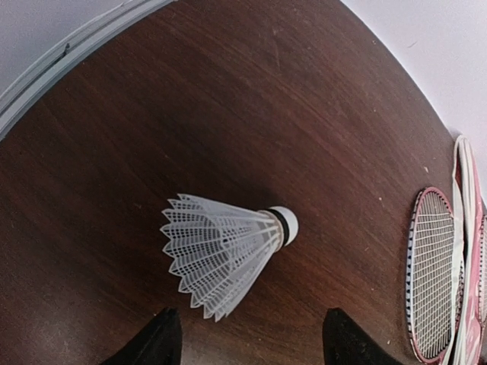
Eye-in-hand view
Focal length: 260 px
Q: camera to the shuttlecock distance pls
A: 15 cm
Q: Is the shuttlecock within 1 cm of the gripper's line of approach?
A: No
